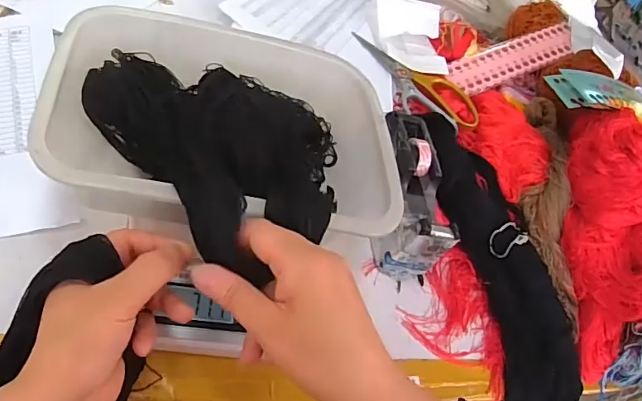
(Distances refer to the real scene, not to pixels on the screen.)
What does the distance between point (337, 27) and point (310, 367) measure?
21.70 inches

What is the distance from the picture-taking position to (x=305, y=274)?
0.916 ft

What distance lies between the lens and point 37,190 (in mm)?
379

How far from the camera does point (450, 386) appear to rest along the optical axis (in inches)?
18.28

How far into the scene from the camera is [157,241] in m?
0.312

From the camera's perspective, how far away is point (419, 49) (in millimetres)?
758

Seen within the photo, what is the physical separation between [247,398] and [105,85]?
11.18 inches

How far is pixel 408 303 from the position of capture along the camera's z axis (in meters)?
0.486

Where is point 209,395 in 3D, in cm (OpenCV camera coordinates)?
(-7.9, 14.6, 35.5)

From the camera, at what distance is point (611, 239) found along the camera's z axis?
533 millimetres

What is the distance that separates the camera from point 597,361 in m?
0.550

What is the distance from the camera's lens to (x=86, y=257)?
0.928 ft

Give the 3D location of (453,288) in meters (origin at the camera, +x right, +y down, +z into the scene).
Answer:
(0.143, 0.086, 0.521)

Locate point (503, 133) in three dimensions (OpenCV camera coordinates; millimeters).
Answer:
(248, -92, 650)
